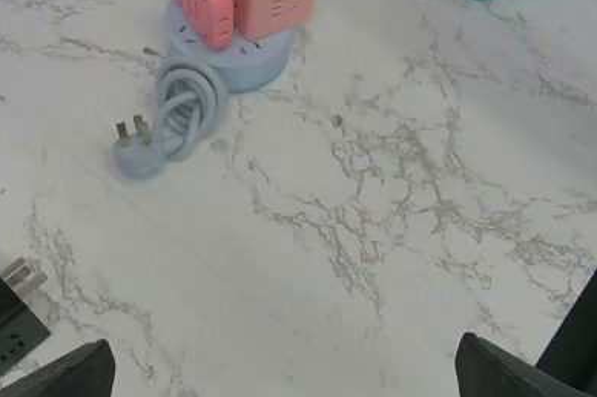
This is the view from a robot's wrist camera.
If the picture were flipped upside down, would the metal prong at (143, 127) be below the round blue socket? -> no
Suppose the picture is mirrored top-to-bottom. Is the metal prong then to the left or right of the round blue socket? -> left
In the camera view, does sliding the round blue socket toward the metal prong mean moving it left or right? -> left
